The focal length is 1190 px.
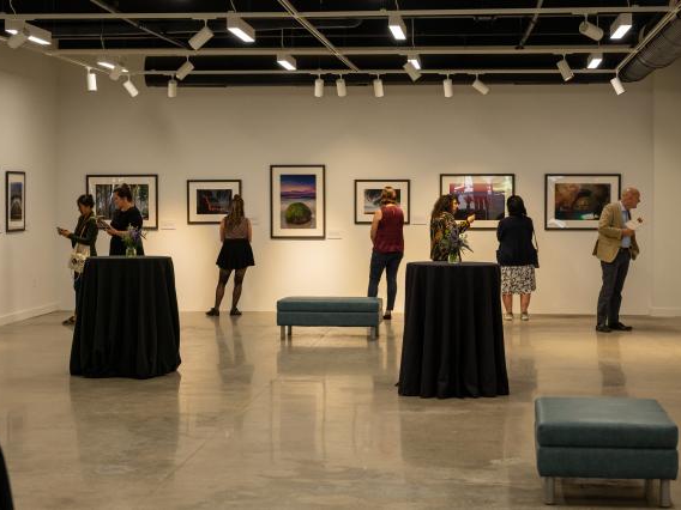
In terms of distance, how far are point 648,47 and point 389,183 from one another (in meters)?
5.06

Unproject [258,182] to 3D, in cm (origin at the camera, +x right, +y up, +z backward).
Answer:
(-123, 109, -1790)

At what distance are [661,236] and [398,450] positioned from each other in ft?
33.8

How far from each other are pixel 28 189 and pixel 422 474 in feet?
36.5

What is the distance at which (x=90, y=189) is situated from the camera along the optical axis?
18.1 m

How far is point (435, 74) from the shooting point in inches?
672

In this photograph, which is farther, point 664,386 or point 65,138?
point 65,138

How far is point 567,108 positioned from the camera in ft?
57.2

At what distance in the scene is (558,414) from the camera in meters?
6.57

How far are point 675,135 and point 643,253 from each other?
1.75 metres

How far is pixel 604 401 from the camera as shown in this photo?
697cm

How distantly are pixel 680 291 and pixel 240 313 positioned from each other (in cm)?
634

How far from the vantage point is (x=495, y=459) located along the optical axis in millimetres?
7579

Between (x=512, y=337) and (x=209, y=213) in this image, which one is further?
(x=209, y=213)

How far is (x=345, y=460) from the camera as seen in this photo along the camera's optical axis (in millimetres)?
7551

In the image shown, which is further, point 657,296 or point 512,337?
point 657,296

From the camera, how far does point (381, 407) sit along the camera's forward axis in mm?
9428

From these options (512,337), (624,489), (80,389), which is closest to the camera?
(624,489)

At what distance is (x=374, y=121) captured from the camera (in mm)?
17762

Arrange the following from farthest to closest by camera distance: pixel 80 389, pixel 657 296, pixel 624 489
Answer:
pixel 657 296
pixel 80 389
pixel 624 489

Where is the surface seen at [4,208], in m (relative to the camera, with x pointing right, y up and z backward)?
(-4.46, 0.61, -15.84)

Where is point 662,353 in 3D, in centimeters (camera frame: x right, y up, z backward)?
(345, -106, -1275)

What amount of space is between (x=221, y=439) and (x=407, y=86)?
10.5 meters
